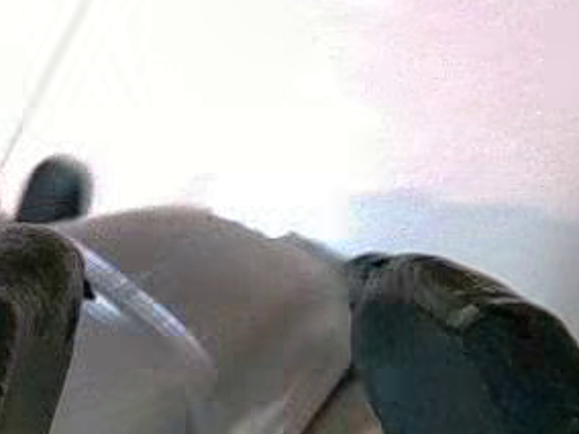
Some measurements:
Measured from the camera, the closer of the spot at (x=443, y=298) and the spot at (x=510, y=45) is the spot at (x=443, y=298).
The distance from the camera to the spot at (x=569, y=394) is 7.1 centimetres.
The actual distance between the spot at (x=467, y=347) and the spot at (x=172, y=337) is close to 13.1 centimetres.
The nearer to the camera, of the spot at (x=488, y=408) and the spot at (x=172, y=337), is the spot at (x=488, y=408).
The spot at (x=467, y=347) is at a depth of 7.8 centimetres.
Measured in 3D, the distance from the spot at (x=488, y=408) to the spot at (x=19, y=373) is 4.0 centimetres.
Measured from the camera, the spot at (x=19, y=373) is 7.0 centimetres away.
